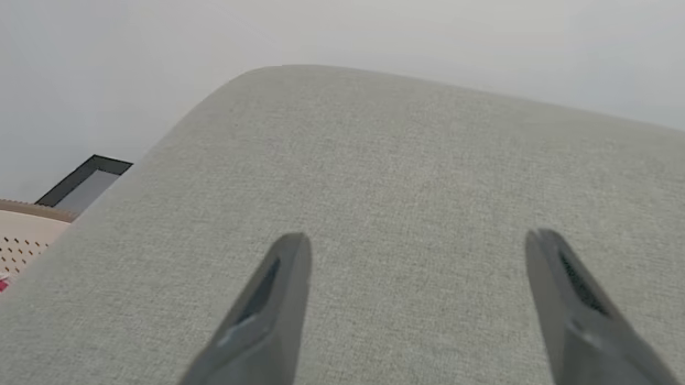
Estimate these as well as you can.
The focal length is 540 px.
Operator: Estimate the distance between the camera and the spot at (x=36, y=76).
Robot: 31.9 inches.
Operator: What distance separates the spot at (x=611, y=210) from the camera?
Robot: 13.6 inches.
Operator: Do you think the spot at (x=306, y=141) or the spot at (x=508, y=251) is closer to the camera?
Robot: The spot at (x=508, y=251).
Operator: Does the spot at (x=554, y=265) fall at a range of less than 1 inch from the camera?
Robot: No.
